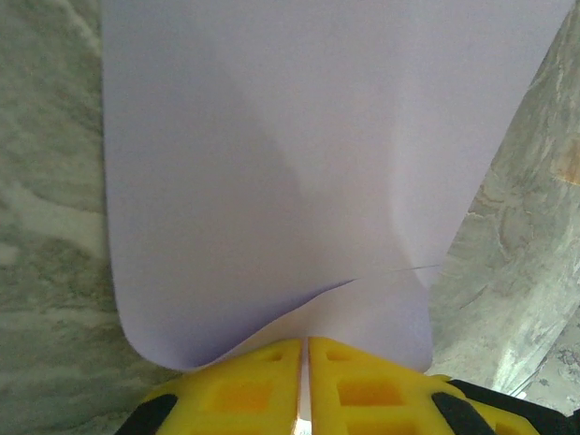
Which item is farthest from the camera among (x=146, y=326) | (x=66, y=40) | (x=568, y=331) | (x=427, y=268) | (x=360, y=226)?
(x=568, y=331)

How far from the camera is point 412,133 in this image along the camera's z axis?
82mm

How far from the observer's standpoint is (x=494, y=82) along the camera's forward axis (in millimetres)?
93

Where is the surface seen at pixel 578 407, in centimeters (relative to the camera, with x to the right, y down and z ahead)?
(45.1, 29.7, 55.7)

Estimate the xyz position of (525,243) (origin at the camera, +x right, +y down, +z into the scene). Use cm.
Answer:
(12.0, 1.3, 18.2)

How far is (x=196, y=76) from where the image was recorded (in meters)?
0.05

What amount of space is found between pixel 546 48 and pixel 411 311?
8.8 centimetres

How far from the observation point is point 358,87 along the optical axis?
0.217 ft

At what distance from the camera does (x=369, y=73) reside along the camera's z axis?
6.6 centimetres

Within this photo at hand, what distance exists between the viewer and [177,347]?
0.07m

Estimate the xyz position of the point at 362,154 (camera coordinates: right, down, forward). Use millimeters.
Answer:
(15, -13, 75)

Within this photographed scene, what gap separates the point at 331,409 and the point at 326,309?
1.35 inches

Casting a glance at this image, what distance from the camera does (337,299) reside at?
93 millimetres

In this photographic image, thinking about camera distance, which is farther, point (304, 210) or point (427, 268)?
point (427, 268)

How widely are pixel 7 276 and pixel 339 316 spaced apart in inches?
2.85

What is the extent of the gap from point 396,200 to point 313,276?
0.03m

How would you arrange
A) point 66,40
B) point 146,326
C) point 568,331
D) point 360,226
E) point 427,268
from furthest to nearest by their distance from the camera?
point 568,331, point 427,268, point 360,226, point 146,326, point 66,40

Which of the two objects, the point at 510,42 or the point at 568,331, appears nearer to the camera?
the point at 510,42

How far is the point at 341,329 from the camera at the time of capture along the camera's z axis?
0.10 meters

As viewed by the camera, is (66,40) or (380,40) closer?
(66,40)

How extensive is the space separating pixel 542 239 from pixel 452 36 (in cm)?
17.3

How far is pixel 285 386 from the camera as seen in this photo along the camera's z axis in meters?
0.07

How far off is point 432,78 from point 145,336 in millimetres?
76
